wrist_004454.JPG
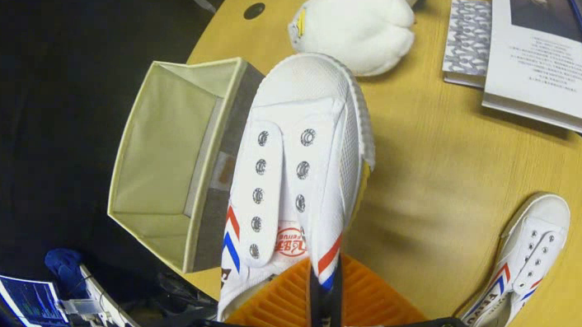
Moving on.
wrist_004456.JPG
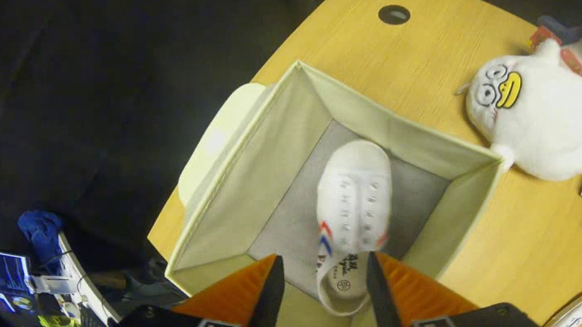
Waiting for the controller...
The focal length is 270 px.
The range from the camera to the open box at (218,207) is 0.251m.
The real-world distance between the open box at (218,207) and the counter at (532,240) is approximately 0.392m.
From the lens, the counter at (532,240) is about 0.237m away.
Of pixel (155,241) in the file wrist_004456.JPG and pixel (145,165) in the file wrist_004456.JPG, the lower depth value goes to pixel (155,241) in the file wrist_004456.JPG.
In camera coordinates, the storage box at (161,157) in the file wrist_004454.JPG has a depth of 0.413m.
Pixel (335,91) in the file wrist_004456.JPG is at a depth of 0.244m.
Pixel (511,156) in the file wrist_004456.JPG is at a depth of 0.212m.
